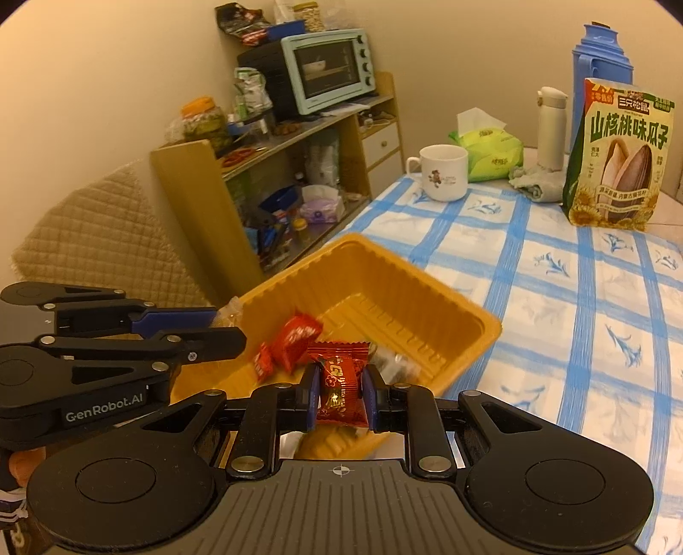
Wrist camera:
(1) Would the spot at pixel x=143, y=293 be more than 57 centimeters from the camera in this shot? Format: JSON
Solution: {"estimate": true}
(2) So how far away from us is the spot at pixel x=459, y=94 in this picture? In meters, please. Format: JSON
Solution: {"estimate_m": 0.984}
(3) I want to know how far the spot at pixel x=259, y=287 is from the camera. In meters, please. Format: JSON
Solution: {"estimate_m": 0.335}
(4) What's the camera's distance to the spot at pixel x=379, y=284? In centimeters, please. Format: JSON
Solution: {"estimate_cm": 35.3}
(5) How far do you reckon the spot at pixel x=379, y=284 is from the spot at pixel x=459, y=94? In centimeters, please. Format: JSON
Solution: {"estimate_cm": 106.6}
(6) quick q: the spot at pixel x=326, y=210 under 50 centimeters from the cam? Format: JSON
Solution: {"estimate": false}
